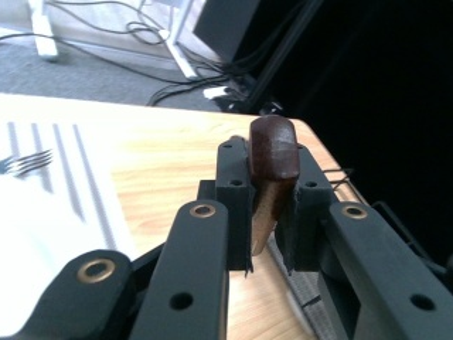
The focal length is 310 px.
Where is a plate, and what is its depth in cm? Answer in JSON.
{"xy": [14, 233], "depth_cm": 26.5}
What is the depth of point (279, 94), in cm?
187.1
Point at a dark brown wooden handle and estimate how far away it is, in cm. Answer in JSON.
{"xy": [272, 138], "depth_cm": 8.9}
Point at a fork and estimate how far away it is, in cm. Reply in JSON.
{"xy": [14, 166], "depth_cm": 31.7}
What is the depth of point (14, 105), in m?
0.377
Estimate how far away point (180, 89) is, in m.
1.783
